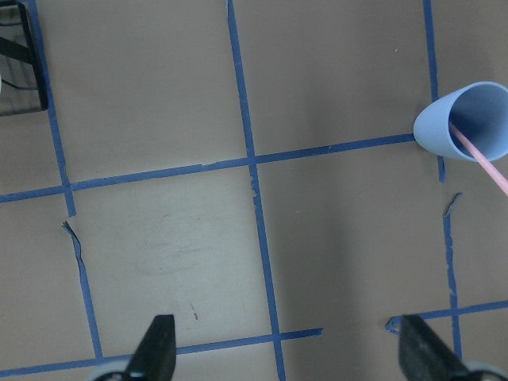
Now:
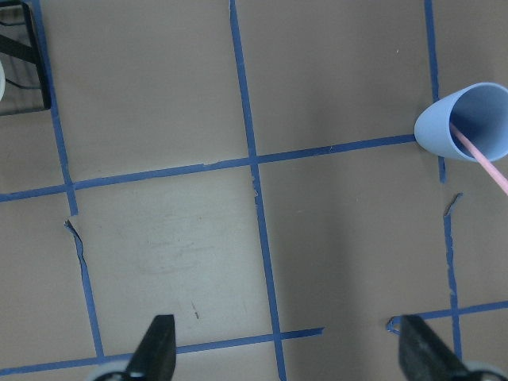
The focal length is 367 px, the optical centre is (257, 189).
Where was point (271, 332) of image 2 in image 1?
[270, 332]
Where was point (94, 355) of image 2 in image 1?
[93, 356]
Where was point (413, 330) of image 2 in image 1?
on the gripper
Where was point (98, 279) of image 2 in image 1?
[97, 280]
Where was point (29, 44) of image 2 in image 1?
[26, 45]
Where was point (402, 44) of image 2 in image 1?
[401, 43]
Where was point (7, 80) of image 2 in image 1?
[3, 81]
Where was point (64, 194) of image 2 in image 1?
[62, 195]
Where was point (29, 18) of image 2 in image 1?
[26, 18]
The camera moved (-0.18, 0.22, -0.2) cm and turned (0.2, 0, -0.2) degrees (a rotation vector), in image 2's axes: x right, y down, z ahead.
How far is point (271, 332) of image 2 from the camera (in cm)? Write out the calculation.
Same point in image 1: (270, 332)
Lens distortion: small
Without the rotation = (270, 332) rotated by (-0.2, 0, 0.2) degrees = (270, 334)
Shift in y = 334 - 332 = 2 px, too small to triangulate
Depth ≈ 49.4 cm
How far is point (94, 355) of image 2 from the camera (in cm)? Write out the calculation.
Same point in image 1: (93, 356)
Lens distortion: small
Without the rotation = (93, 356) rotated by (-0.2, 0, 0.2) degrees = (92, 357)
Shift in x = 92 - 94 = -2 px, too small to triangulate
Depth ≈ 49.7 cm
